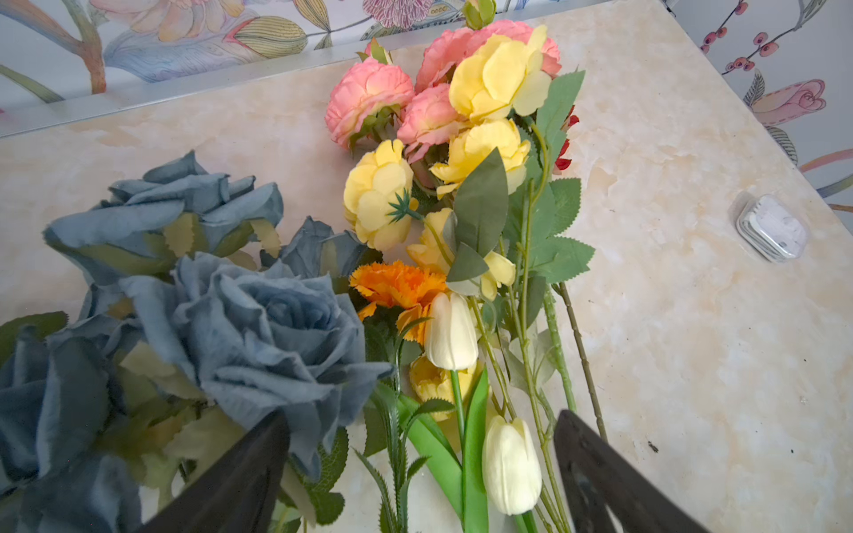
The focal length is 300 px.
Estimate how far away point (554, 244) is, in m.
0.187
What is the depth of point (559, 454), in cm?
9.3
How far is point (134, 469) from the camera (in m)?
0.113
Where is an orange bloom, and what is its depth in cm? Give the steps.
Pixel: (398, 284)
Opposite edges: (350, 282), (430, 304)
Apparent span = sqrt((430 - 350)**2 + (304 - 282)**2) = 83 px
Physical span ~ 4.8 cm
Depth = focal length * physical span / apparent span = 300 * 4.8 / 83 = 17.3 cm
